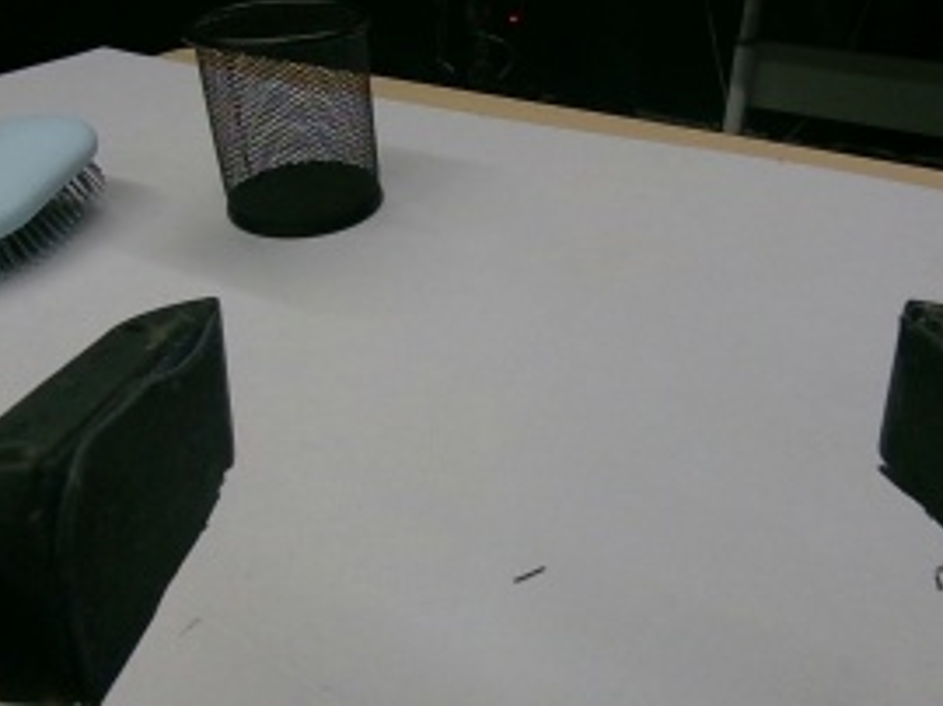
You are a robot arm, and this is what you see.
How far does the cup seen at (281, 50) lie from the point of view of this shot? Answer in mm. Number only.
331

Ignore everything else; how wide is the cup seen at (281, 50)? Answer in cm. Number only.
7.6

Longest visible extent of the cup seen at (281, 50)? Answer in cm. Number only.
12.3

